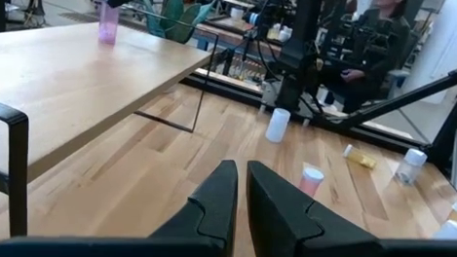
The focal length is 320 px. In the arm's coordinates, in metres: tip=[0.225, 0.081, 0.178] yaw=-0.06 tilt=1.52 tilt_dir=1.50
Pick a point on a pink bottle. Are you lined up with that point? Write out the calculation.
Pink bottle: pixel (110, 13)
Going straight down, the gripper lands: below the picture
Error right in the picture ≈ -0.148 m
Error up in the picture ≈ 0.318 m
Picture right, in the arm's axes = (cos(yaw), sin(yaw)) = (cos(-0.06), sin(-0.06)) = (0.998, -0.060)
Picture up, in the arm's axes = (-sin(yaw), cos(yaw)) = (0.060, 0.998)
Move = error right × picture right + error up × picture up = -0.148 × (0.998, -0.060) + 0.318 × (0.060, 0.998) = (-0.129, 0.326) m
Target = tip + move = (0.225, 0.081) + (-0.129, 0.326) = (0.096, 0.407) m
Length of the move = √((-0.129)² + 0.326²) = 0.351 m
Lined up (within 0.02 m)? 0.351 ≥ 0.02, so no
